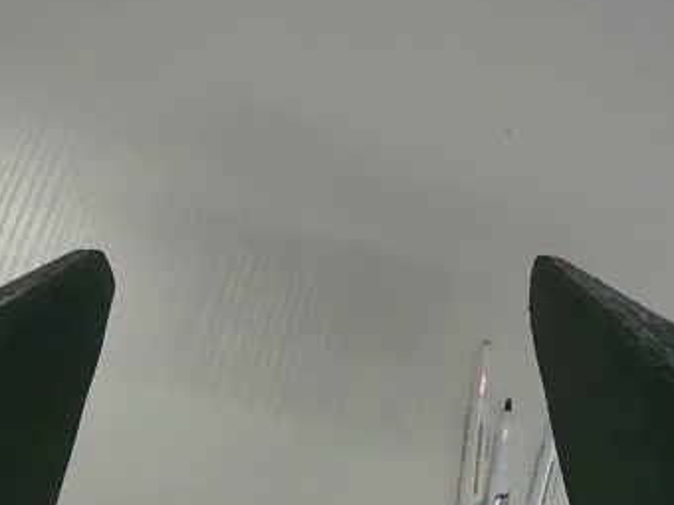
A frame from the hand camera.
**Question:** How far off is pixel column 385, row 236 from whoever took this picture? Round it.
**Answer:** 0.38 m

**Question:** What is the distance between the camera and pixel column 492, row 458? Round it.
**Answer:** 0.36 m

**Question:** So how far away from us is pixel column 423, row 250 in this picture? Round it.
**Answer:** 0.39 m

